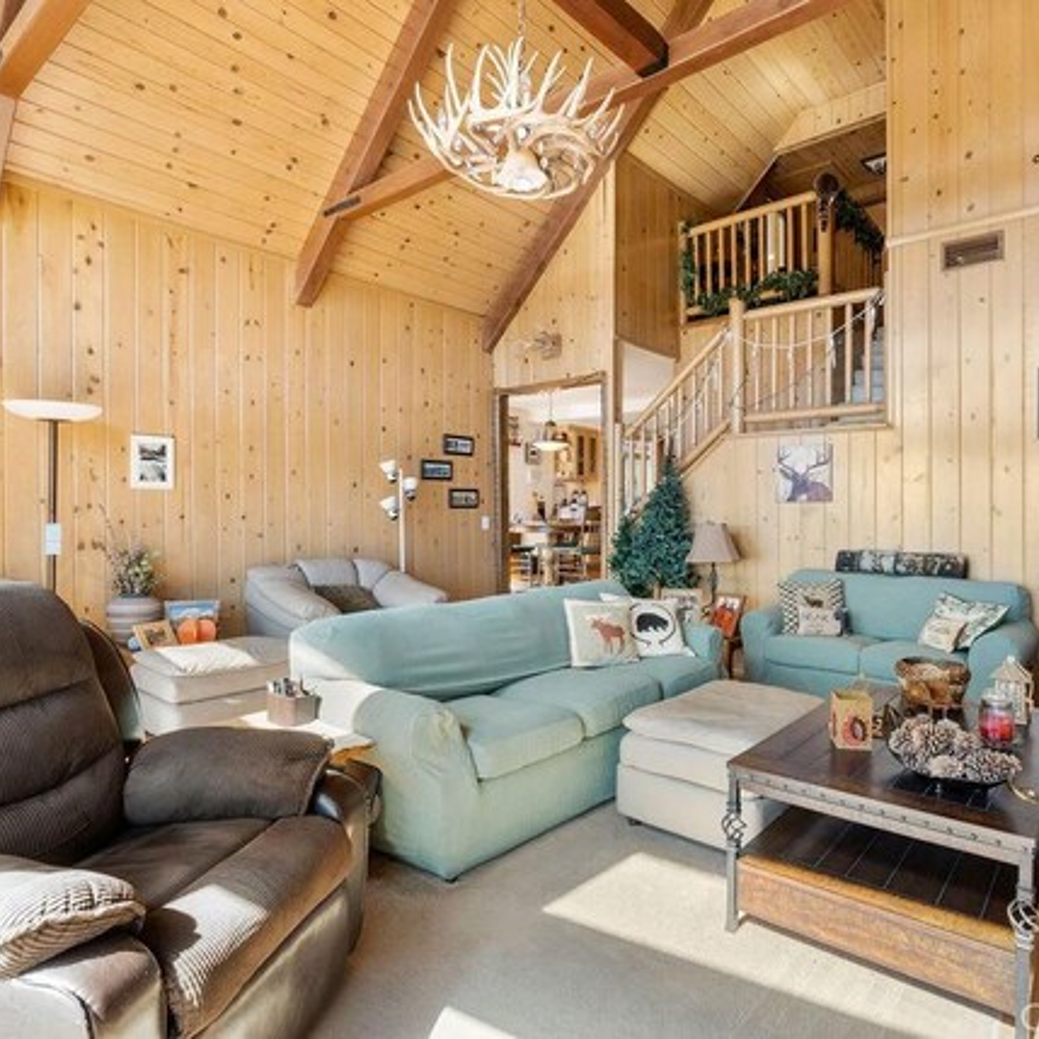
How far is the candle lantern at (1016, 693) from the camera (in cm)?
248.8
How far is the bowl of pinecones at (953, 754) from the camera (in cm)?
198.5
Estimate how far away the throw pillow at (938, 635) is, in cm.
421.1
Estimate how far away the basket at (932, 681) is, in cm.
244.1
